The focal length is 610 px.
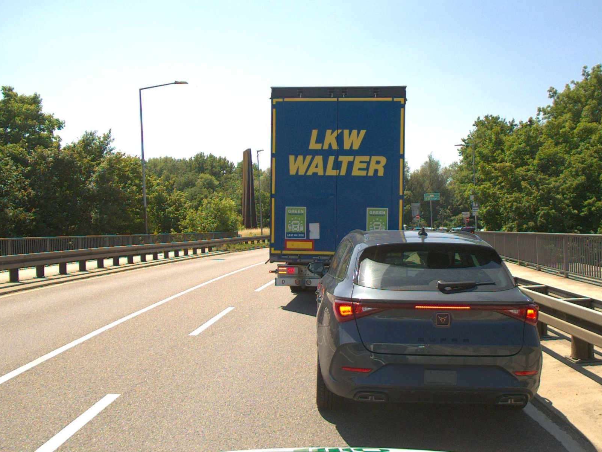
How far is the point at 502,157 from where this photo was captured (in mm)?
51494

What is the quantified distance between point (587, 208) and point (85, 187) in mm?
33223

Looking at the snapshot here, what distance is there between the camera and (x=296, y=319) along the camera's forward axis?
10.1 metres

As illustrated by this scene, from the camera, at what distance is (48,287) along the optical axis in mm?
15211

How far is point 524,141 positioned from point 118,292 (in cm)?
4324

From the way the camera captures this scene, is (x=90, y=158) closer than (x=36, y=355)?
No

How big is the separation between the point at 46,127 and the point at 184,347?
3183cm

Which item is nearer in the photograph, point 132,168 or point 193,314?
point 193,314

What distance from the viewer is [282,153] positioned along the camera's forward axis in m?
11.7

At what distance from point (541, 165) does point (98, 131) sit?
109 ft

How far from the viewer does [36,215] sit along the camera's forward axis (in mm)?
29689

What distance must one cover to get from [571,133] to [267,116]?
45901mm

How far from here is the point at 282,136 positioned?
11675 millimetres

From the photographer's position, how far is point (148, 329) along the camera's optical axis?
893cm

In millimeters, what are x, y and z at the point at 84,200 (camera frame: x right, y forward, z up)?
(-11691, 33037, 1338)

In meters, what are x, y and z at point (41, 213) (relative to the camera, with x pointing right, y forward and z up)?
(-12.66, 29.80, 0.57)

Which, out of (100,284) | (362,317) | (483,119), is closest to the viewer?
(362,317)

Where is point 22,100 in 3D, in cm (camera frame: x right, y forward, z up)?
(-1541, 3377, 659)

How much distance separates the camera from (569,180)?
4374cm

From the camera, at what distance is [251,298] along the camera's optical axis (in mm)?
12759

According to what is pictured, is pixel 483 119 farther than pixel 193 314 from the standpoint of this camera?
Yes

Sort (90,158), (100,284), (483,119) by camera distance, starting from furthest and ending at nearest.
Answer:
(483,119)
(90,158)
(100,284)

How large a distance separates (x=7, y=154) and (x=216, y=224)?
17010 mm
